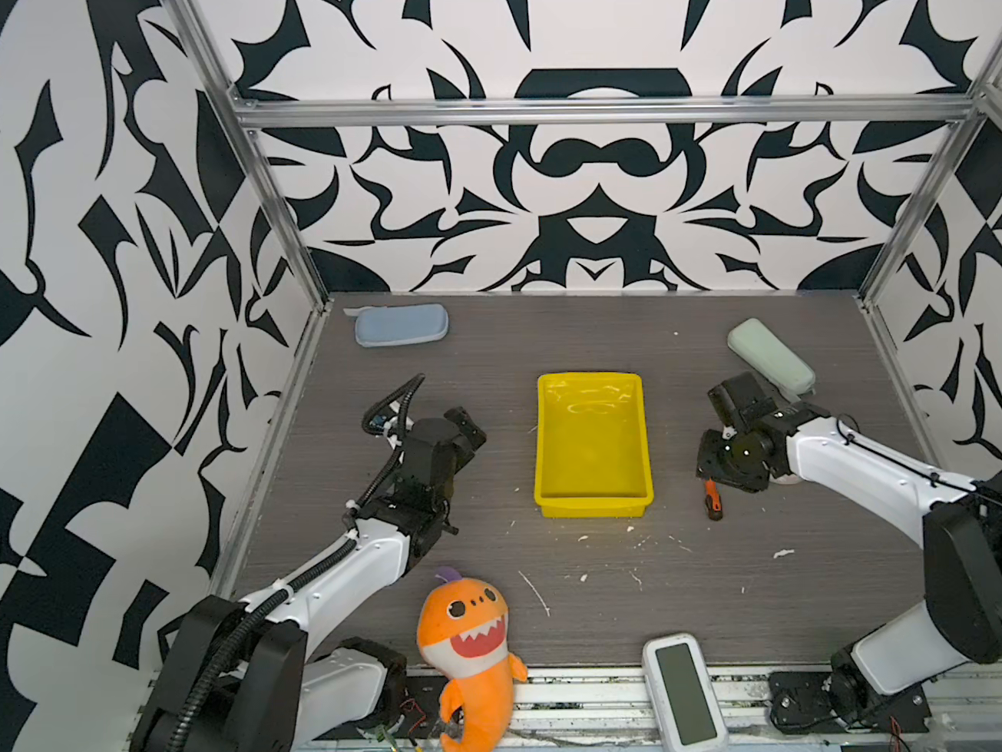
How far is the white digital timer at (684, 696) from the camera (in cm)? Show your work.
True size ~ 8.0 cm
Opposite edges: (653, 705), (714, 688)
Size in pixels = sqrt((714 - 653)**2 + (705 - 688)**2) = 63 px
Focal length ~ 580 px
Distance = focal length * true size / size in pixels = 580 * 8.0 / 63 = 73.7 cm
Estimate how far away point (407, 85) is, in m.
0.937
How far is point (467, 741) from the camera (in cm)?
69.3
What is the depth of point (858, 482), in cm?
56.4
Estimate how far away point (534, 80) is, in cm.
93.4
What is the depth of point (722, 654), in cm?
79.7
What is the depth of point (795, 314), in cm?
125.3
